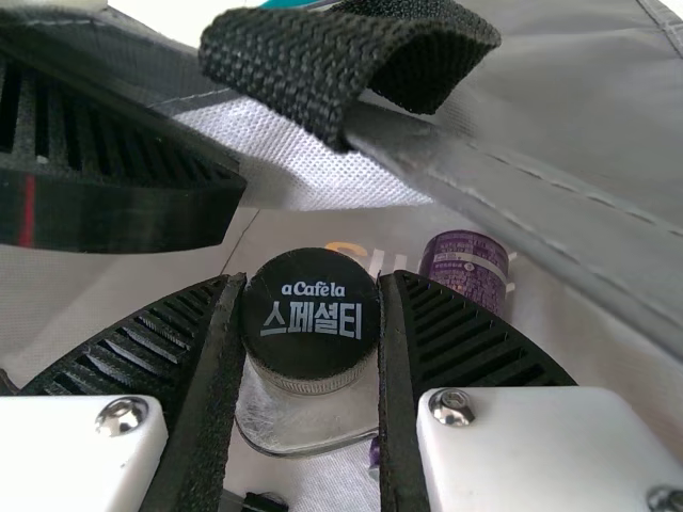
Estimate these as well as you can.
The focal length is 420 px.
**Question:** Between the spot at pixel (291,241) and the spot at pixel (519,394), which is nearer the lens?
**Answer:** Pretty sure it's the spot at pixel (519,394).

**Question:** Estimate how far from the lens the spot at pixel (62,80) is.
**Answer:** Depth: 92 millimeters.

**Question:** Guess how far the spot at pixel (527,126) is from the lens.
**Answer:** Roughly 360 millimeters.

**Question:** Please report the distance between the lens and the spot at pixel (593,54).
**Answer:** Roughly 379 millimeters from the viewpoint.

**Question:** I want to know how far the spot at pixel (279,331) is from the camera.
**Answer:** That's 106 millimeters.

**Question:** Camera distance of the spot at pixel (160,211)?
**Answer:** It's about 91 millimeters away.

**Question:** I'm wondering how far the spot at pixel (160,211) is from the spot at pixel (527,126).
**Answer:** About 351 millimeters apart.

